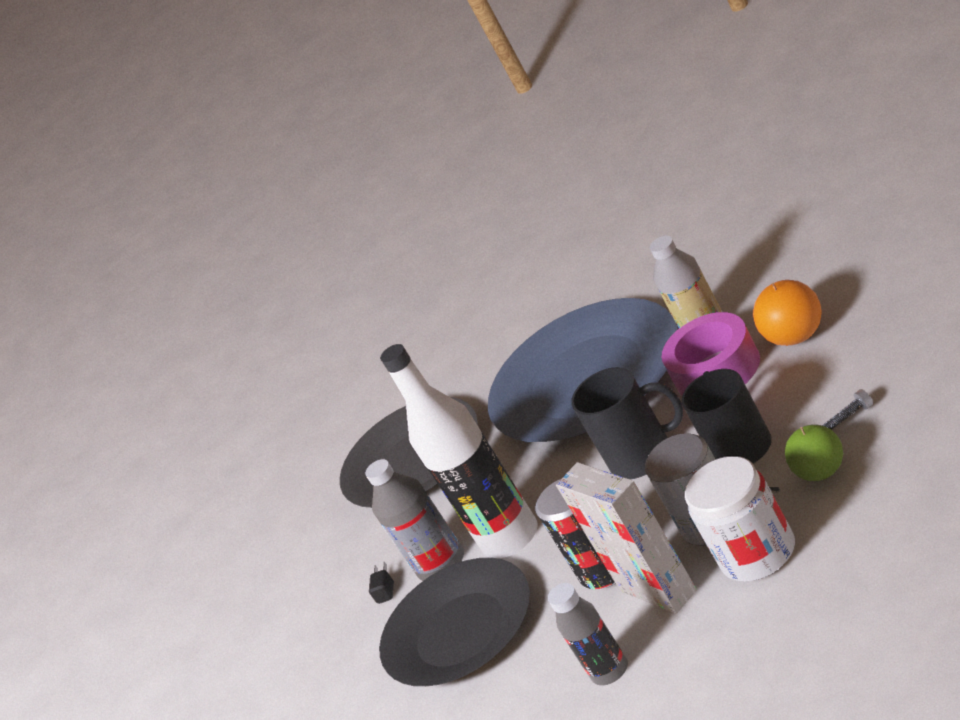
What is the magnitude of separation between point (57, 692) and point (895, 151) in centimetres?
131.0

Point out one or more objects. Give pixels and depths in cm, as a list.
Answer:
- bottle (587, 635): 202.0 cm
- mug (622, 419): 225.2 cm

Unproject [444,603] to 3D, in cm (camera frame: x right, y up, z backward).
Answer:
(-4.2, -28.7, -228.3)

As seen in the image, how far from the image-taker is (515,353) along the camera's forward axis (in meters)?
2.590

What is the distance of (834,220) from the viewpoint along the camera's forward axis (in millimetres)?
2514

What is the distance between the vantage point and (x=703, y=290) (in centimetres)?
241.3

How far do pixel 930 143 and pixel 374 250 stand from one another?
905 mm

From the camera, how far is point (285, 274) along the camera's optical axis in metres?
3.106

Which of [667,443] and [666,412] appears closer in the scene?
[667,443]

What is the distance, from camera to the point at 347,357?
2.821 m

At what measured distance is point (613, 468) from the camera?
230.7 cm

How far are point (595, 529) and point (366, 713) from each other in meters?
0.358

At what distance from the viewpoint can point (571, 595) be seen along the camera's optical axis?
6.576ft

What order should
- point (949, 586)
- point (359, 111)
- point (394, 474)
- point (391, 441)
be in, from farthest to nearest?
point (359, 111), point (391, 441), point (394, 474), point (949, 586)

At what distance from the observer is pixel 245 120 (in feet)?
11.972

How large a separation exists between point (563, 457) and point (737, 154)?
0.599 metres

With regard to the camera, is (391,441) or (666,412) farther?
(391,441)

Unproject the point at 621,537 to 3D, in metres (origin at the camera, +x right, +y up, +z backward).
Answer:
(0.149, -0.188, -2.047)
